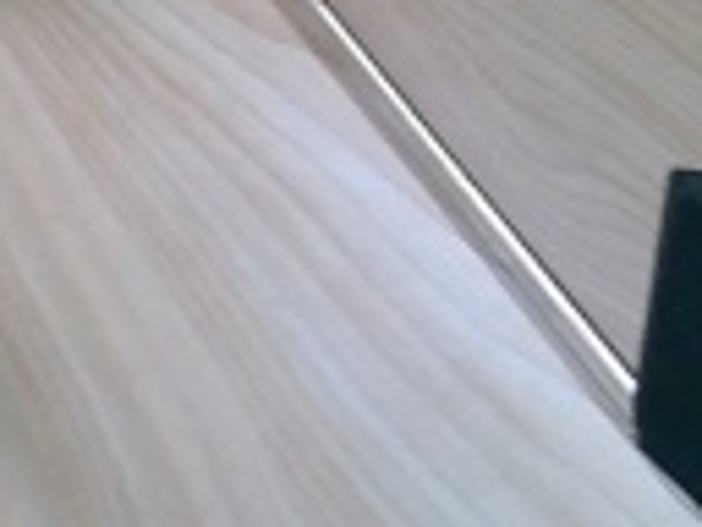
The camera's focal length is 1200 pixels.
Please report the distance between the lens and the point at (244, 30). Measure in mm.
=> 332 mm
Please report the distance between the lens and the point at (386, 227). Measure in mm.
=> 300 mm
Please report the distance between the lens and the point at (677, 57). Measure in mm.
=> 342 mm
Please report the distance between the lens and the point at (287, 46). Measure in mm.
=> 330 mm
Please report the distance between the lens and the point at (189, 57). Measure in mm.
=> 325 mm
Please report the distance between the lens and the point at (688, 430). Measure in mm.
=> 99 mm
